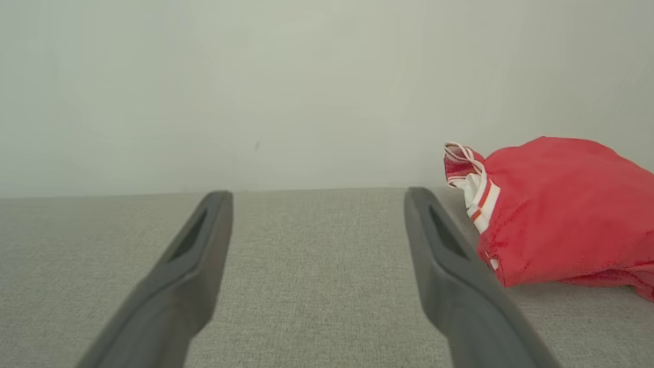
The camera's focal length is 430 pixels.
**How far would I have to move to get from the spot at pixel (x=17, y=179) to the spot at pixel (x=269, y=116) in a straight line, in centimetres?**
approx 42.6 cm

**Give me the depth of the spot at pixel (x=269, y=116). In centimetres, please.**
Maybe 61.4 cm.

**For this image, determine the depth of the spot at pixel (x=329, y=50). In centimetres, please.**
The depth is 57.3 cm.

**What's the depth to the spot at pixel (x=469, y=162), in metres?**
Its depth is about 0.399 m.

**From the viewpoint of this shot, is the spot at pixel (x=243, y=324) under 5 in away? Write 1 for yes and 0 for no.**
0

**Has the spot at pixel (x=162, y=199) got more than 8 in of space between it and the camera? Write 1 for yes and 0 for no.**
1

